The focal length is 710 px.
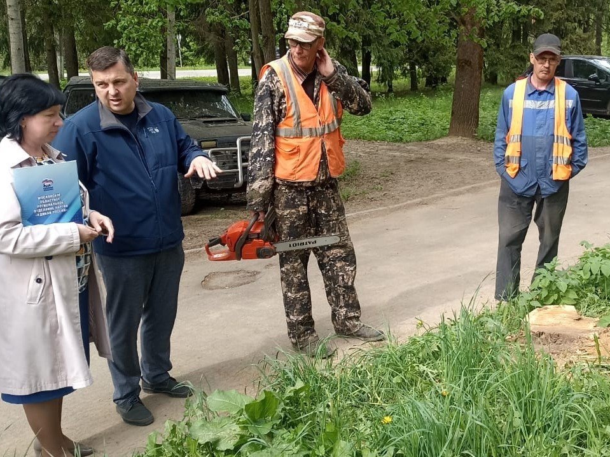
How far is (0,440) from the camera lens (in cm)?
405

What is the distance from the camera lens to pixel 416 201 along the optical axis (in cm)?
1012

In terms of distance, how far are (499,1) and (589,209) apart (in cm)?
774

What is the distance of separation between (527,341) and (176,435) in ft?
6.46

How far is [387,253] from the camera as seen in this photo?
759 cm

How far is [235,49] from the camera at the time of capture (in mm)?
17954

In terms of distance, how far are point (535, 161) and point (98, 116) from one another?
10.2 ft

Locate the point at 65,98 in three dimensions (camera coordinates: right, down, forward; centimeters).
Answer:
(-117, -64, 348)

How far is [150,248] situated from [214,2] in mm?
12760

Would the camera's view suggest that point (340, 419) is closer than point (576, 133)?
Yes

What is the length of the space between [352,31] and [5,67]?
32.1 m

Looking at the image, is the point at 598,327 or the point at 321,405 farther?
the point at 598,327

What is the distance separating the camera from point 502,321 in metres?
4.62

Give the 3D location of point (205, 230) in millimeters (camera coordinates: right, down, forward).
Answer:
(-1254, 24, 8933)

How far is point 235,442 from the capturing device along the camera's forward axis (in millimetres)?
3306

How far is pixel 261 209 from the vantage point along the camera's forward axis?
477 cm

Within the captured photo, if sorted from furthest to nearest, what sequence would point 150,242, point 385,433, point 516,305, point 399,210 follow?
point 399,210
point 516,305
point 150,242
point 385,433

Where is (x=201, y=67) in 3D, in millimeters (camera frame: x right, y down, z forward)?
(-8908, -13968, 61489)

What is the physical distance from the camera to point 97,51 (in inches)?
154

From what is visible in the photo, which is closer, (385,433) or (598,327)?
(385,433)

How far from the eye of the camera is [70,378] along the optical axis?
3.35 metres

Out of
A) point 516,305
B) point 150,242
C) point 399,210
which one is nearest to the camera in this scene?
point 150,242

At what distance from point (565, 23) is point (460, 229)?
2601 centimetres
